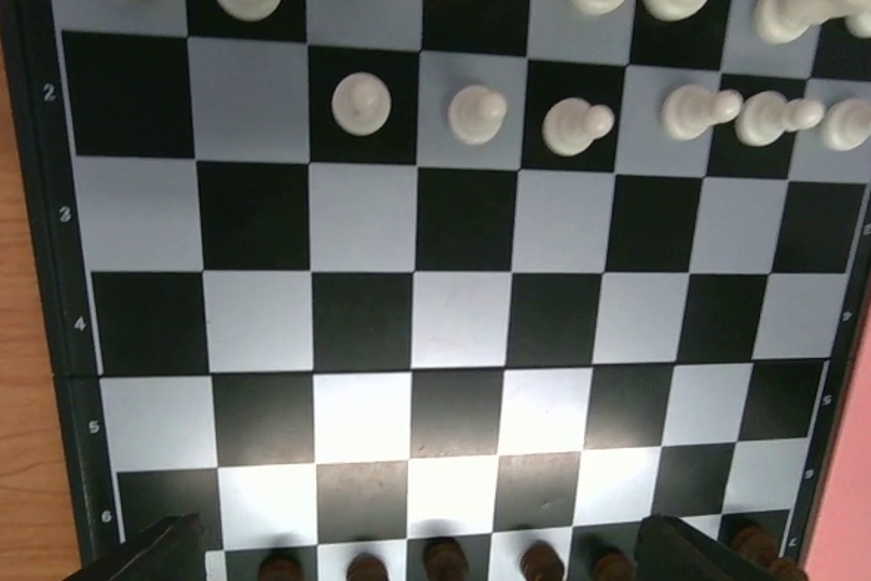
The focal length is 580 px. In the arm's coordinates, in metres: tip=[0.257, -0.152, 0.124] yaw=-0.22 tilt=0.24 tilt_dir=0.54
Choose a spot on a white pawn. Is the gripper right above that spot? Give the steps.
White pawn: pixel (575, 124)
Spot straight below the gripper: (369, 371)
Gap right in the picture ≈ 0.058 m
Gap up in the picture ≈ 0.074 m
Picture right, in the arm's axes = (cos(yaw), sin(yaw)) = (cos(-0.22), sin(-0.22)) = (0.976, -0.218)
Picture up, in the arm's axes = (-sin(yaw), cos(yaw)) = (0.218, 0.976)
Move = gap right × picture right + gap up × picture up = 0.058 × (0.976, -0.218) + 0.074 × (0.218, 0.976) = (0.073, 0.060) m
Goal = tip + move = (0.257, -0.152) + (0.073, 0.060) = (0.330, -0.092) m
Length of the move = √(0.073² + 0.060²) = 0.094 m
Lined up (within 0.02 m)? 0.094 ≥ 0.02, so no
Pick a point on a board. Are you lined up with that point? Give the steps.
Board: pixel (336, 343)
Spot straight below the gripper: (369, 371)
Gap right in the picture ≈ -0.009 m
Gap up in the picture ≈ 0.009 m
Picture right, in the arm's axes = (cos(yaw), sin(yaw)) = (cos(-0.22), sin(-0.22)) = (0.976, -0.218)
Picture up, in the arm's axes = (-sin(yaw), cos(yaw)) = (0.218, 0.976)
Move = gap right × picture right + gap up × picture up = -0.009 × (0.976, -0.218) + 0.009 × (0.218, 0.976) = (-0.007, 0.011) m
Goal = tip + move = (0.257, -0.152) + (-0.007, 0.011) = (0.250, -0.141) m
Length of the move = √((-0.007)² + 0.011²) = 0.013 m
Lined up (within 0.02 m)? 0.013 < 0.02, so yes
